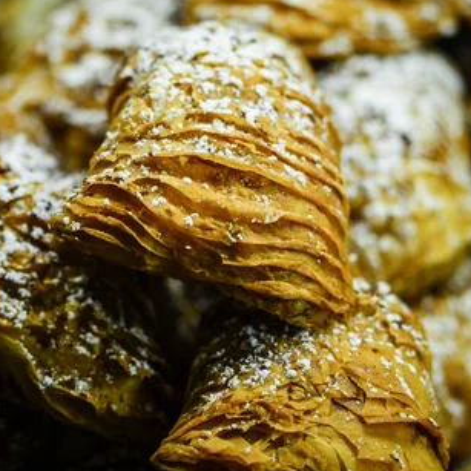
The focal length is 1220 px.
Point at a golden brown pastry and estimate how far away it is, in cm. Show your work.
Position in the image: (221, 174)
Opposite edges: (132, 54), (326, 318)
Apparent span = √((326 − 132)² + (318 − 54)²) = 328 px
Physical span ≈ 8.0 cm
Depth = focal length × physical span / apparent span = 1220 × 8.0 / 328 = 29.8 cm
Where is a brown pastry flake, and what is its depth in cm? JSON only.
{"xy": [26, 299], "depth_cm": 30.9}
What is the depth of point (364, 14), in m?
0.389
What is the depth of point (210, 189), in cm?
29.4
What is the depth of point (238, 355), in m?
0.308
